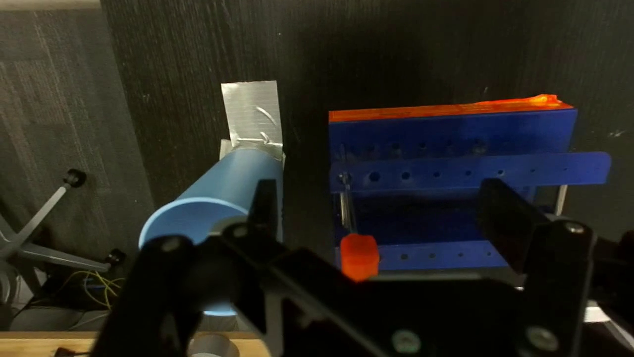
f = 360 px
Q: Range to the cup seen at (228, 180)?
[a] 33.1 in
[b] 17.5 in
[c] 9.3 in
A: [c] 9.3 in
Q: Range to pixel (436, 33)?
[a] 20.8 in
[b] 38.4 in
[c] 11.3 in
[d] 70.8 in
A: [c] 11.3 in
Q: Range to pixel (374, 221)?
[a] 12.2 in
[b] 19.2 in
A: [a] 12.2 in
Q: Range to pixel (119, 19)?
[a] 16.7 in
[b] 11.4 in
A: [b] 11.4 in
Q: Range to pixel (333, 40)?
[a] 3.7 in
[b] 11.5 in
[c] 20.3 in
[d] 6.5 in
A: [b] 11.5 in
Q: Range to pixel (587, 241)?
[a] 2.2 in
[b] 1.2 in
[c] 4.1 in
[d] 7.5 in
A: [c] 4.1 in
